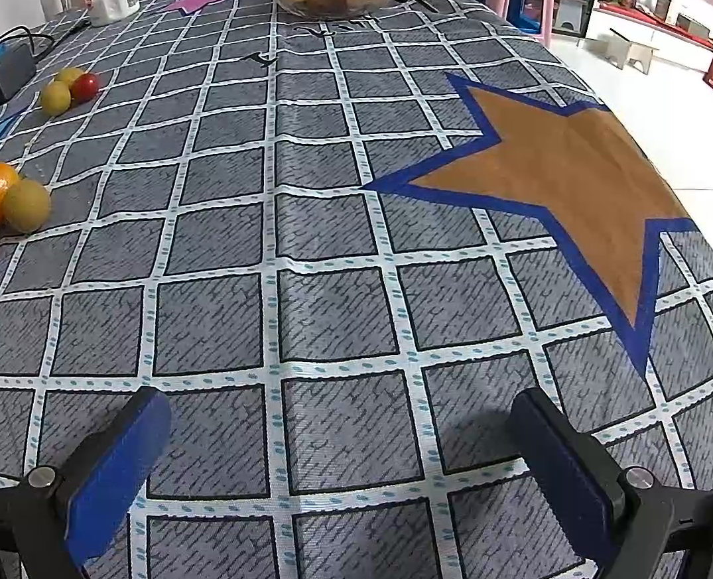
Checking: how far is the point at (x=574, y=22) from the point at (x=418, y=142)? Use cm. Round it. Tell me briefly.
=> Around 229 centimeters, point to point.
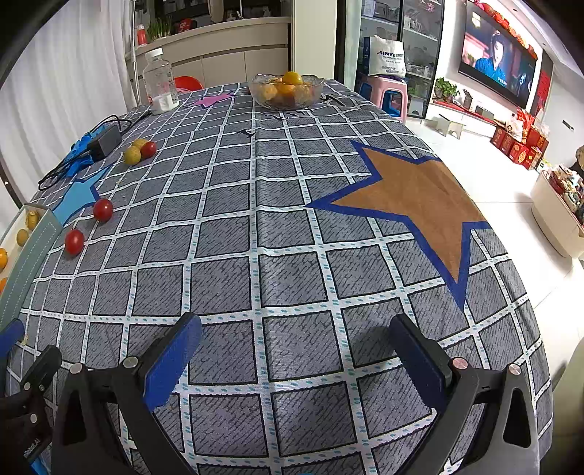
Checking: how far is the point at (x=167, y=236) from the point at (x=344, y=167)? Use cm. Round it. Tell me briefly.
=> Around 17 centimeters, point to point.
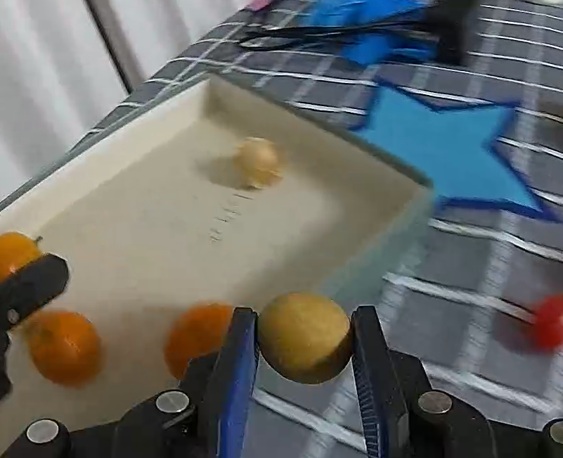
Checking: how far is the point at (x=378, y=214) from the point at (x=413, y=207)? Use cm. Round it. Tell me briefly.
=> Around 4 centimeters, point to point.
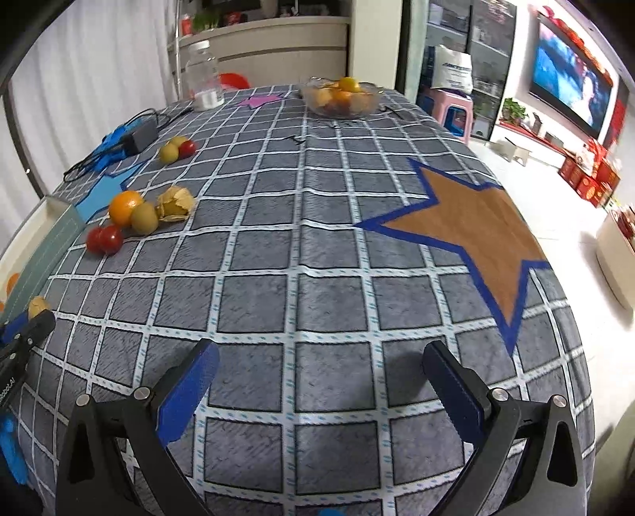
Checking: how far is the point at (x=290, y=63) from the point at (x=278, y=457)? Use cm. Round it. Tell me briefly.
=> Around 165 centimeters, point to point.
